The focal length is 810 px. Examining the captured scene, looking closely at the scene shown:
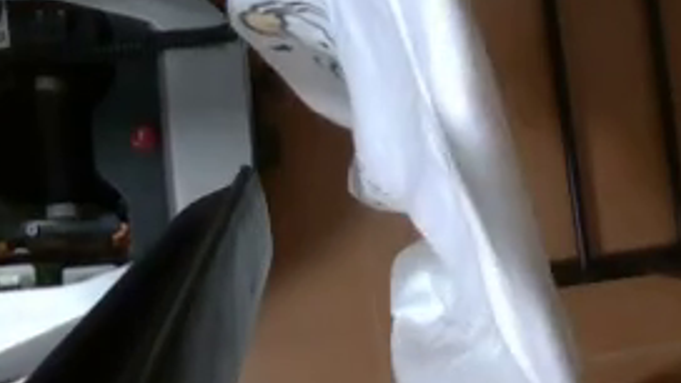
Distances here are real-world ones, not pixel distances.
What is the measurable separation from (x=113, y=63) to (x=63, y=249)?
0.24m

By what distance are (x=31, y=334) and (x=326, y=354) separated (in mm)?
387

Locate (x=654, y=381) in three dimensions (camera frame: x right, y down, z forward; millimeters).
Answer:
(484, 294, 1175)

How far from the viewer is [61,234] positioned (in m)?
1.07

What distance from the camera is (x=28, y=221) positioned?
1.05 meters

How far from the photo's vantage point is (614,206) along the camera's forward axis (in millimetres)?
1163

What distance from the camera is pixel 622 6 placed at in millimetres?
1166

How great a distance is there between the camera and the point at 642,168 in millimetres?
1161

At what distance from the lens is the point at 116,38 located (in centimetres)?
102.9

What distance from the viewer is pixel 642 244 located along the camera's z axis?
1.16 m

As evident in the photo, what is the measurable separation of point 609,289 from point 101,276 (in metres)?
0.70

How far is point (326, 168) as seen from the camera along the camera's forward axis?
1200 millimetres

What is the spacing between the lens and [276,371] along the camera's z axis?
47.11 inches

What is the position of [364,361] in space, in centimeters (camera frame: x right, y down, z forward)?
(3.8, 24.9, 119.1)

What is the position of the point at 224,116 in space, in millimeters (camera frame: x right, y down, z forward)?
(-130, -87, 1010)
